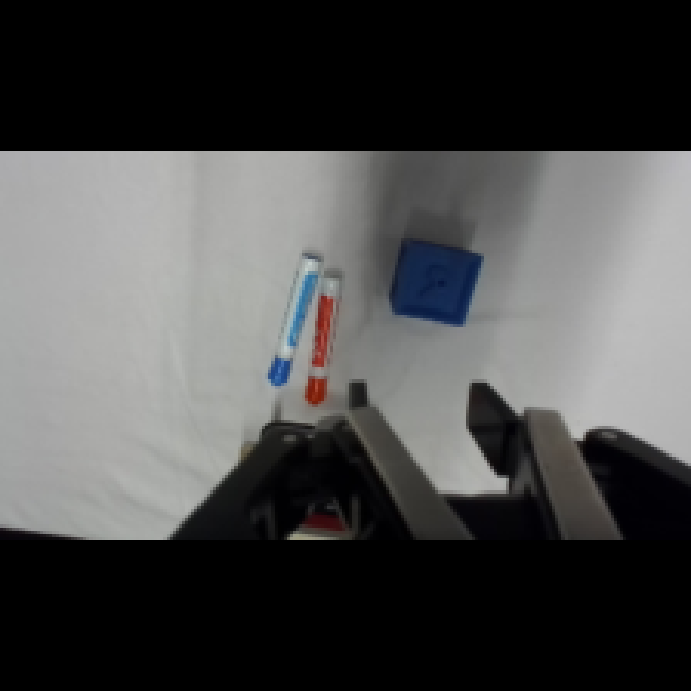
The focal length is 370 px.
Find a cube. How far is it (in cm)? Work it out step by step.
Pixel: (436, 279)
Edges: (396, 273), (472, 290)
Size in pixels = sqrt((472 - 396)^2 + (290 - 273)^2) = 78 px
True size ≈ 5.5 cm
Distance = focal length * true size / size in pixels = 370 * 5.5 / 78 = 26.1 cm
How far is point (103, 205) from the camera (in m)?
0.315
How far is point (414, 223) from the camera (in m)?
0.306
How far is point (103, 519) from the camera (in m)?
0.420
